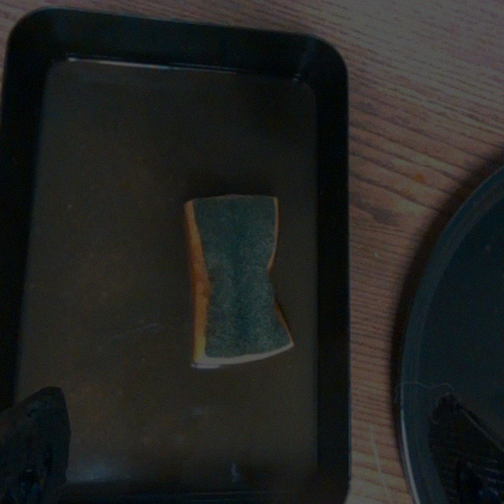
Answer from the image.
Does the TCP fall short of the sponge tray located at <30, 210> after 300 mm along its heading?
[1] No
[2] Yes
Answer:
[1] No
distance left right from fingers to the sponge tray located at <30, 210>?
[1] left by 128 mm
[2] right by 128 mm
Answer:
[1] left by 128 mm
